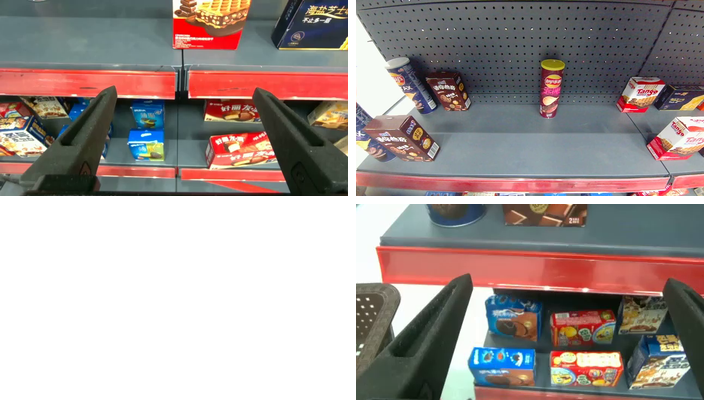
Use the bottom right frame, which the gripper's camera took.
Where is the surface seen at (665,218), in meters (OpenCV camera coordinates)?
(0.162, -0.100, 0.283)

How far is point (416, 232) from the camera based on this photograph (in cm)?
26.5

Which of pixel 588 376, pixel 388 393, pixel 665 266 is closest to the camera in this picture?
pixel 388 393

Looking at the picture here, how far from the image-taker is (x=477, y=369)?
1.708 ft

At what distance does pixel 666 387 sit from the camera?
51.6 cm

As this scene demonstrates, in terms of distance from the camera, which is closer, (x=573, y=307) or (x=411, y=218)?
(x=411, y=218)

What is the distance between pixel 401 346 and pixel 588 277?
0.19m

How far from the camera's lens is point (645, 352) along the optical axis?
0.45 meters

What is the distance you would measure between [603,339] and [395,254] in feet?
1.57

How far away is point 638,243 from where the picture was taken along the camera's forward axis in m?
0.25

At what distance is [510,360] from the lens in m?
0.52

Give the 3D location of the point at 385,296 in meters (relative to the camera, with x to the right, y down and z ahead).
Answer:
(-0.159, -0.006, 0.284)

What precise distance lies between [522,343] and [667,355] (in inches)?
12.90

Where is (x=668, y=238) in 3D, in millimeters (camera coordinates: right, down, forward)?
(150, -69, 257)

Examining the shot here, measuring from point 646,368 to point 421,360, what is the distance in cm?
47.2

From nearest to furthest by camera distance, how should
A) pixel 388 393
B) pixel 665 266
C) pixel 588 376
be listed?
pixel 388 393 < pixel 665 266 < pixel 588 376

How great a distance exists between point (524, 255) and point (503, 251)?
21 mm

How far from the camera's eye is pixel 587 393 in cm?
53.9

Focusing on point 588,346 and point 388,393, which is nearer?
point 388,393

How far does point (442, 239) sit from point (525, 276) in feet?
0.30

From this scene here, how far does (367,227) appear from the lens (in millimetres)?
1831

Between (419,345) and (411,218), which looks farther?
(411,218)

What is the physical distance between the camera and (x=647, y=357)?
0.44m
